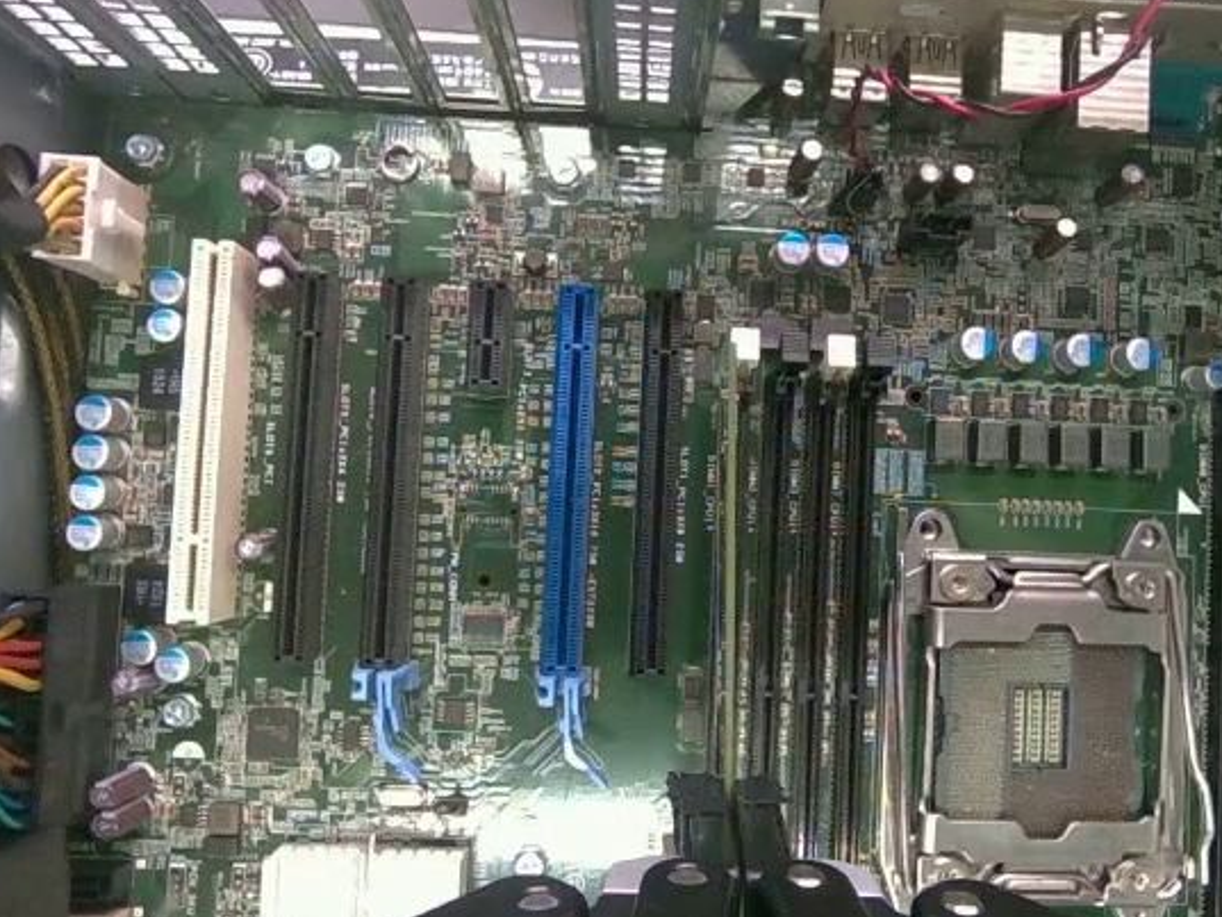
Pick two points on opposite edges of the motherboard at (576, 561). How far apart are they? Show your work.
Actual size ~ 27.0 cm
Endpoints: (87, 552), (1214, 574)
Size in pixels = sqrt((1214 - 87)**2 + (574 - 552)**2) = 1127 px
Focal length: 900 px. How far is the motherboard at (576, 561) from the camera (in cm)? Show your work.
Distance = focal length * actual size / size in pixels = 900 * 27.0 / 1127 = 21.6 cm
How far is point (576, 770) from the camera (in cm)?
21.0
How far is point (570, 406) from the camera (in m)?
0.210
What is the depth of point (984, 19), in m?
0.197
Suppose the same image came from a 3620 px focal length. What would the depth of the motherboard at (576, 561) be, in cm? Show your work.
Distance = focal length * actual size / size in pixels = 3620 * 27.0 / 1127 = 86.7 cm
